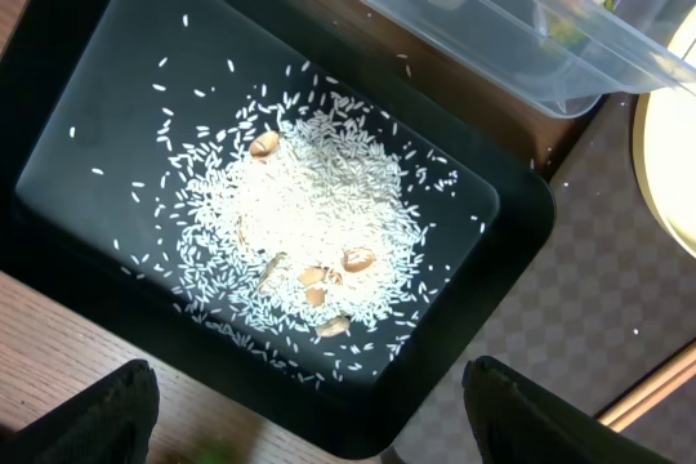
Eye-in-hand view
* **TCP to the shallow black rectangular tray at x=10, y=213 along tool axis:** 15.0 centimeters
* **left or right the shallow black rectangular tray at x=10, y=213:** left
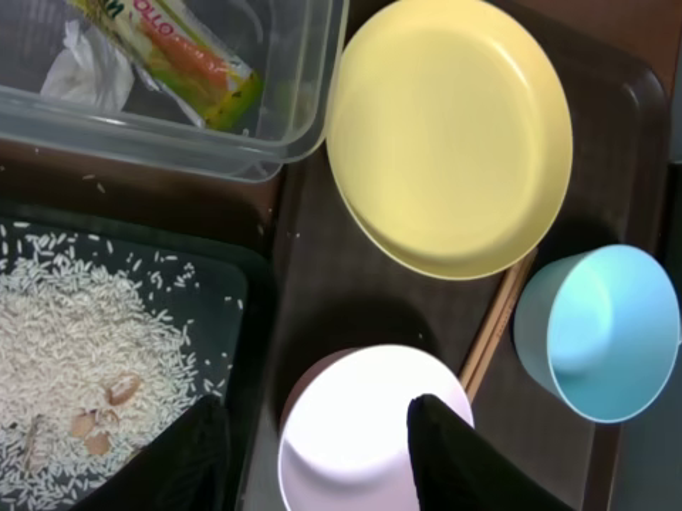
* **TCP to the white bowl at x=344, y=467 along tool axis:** 13.6 centimeters
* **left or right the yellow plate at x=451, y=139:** right
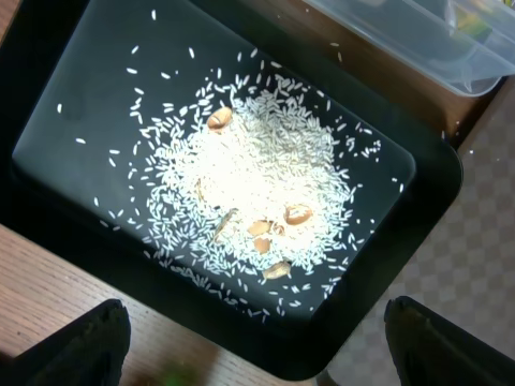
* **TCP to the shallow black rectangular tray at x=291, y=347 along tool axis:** 11.4 centimeters
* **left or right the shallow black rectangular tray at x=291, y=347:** right
